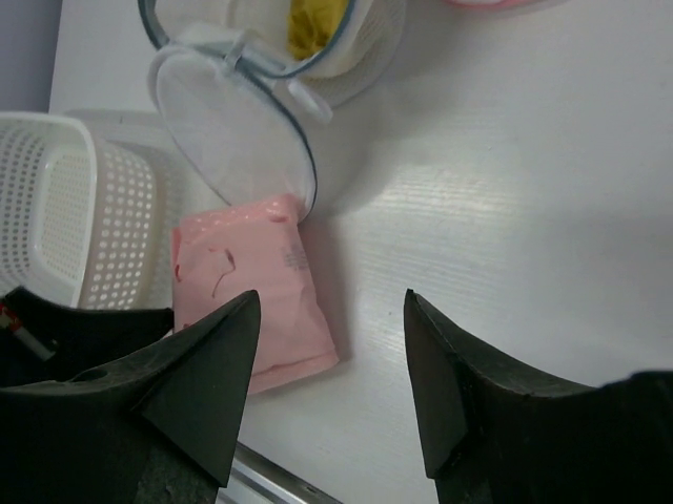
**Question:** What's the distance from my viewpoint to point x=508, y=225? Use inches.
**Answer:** Roughly 10.5 in from the viewpoint.

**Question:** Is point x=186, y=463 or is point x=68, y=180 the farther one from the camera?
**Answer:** My answer is point x=68, y=180.

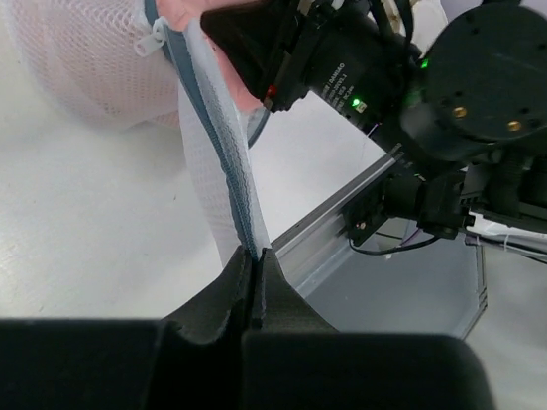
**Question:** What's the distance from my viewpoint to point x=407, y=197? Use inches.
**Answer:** Roughly 21.7 in from the viewpoint.

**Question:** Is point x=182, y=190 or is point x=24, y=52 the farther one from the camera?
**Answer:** My answer is point x=182, y=190.

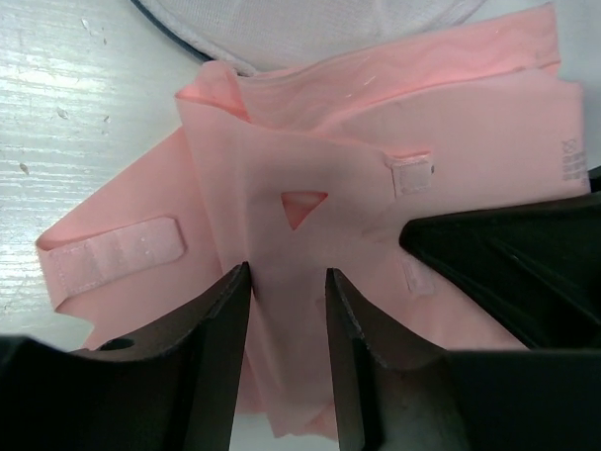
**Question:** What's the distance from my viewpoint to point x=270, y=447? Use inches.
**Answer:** Roughly 7.9 in from the viewpoint.

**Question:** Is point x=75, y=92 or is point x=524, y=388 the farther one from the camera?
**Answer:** My answer is point x=75, y=92.

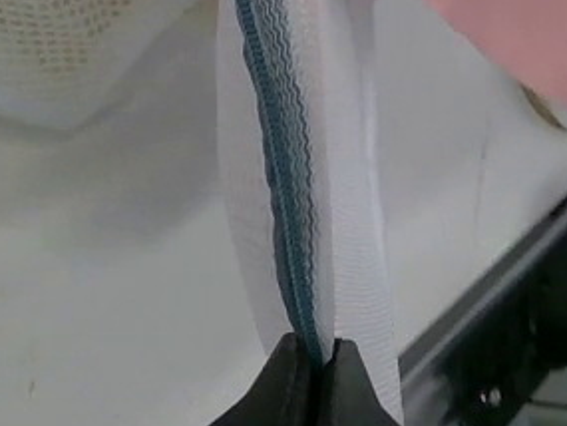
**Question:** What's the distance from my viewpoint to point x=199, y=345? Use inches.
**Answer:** Roughly 14.3 in from the viewpoint.

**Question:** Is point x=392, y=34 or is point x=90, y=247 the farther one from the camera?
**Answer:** My answer is point x=392, y=34.

